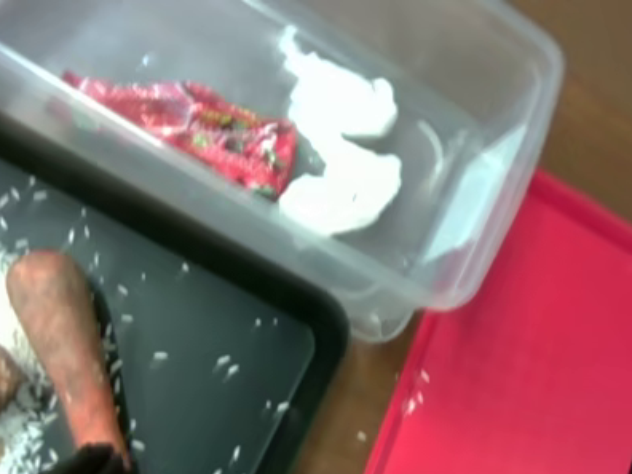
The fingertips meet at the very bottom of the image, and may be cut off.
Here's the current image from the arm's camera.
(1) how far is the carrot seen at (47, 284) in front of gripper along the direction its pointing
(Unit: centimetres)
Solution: ~14.5 cm
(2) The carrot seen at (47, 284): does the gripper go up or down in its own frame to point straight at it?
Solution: down
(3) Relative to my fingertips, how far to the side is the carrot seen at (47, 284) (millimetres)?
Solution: 154 mm left
